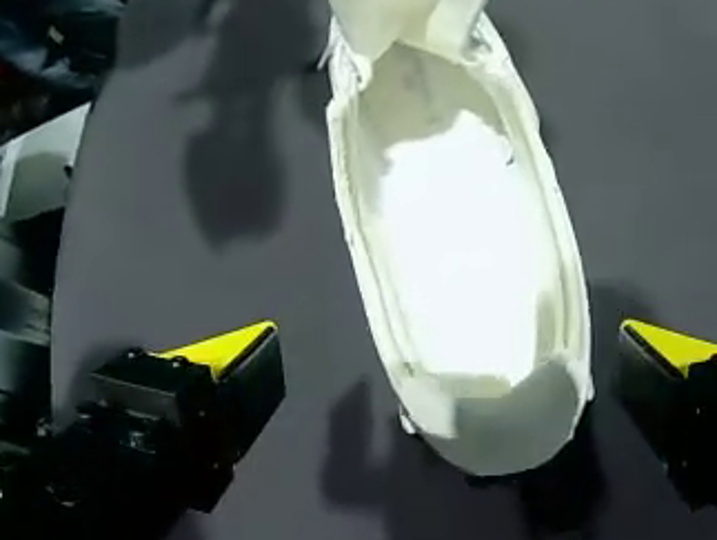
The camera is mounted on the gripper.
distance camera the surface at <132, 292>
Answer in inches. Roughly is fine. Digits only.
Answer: 12
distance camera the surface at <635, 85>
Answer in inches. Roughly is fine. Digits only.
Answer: 9
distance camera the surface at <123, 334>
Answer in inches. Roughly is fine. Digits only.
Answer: 12
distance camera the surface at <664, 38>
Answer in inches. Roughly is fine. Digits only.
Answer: 9
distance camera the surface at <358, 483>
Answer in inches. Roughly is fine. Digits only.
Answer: 9
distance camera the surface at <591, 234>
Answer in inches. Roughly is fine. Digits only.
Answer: 9
